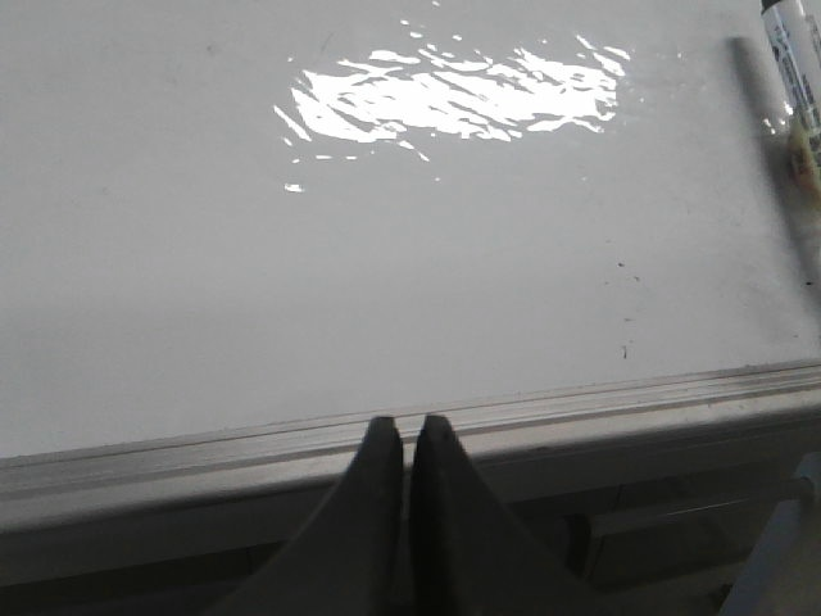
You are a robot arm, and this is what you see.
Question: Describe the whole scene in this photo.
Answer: A glossy white surface with a metal-looking edge fills most of the view, with a bright patch of reflected light near the top and a few small dark marks on the right. A pen-like object with a white, printed body is partly visible at the top right. Two dark gripper fingers reach in from the bottom, and the area below the surface's edge is dim.

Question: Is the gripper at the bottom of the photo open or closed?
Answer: Closed, or very nearly closed

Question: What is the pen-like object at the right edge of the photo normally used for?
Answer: Writing or drawing

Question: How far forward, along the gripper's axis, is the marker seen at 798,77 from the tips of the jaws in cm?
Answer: 15.1

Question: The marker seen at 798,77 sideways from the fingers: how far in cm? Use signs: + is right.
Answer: 14.7

